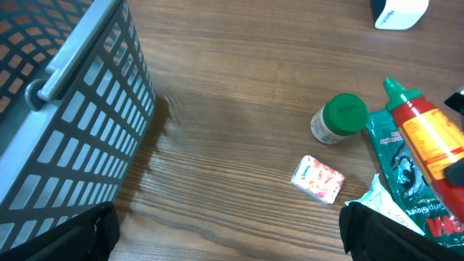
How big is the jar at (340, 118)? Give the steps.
Actual size: about 9.8 cm
Edge pixels: (316, 139), (362, 101)
Size in pixels = sqrt((362 - 316)^2 + (139 - 101)^2) = 60 px
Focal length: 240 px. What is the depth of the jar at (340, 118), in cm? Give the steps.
Depth = focal length * actual size / size in pixels = 240 * 9.8 / 60 = 39.2 cm
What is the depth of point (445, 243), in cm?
38.3
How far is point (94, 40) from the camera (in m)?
0.165
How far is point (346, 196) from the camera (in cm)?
41.4
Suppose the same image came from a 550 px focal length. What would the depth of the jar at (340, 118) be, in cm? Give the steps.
Depth = focal length * actual size / size in pixels = 550 * 9.8 / 60 = 89.8 cm
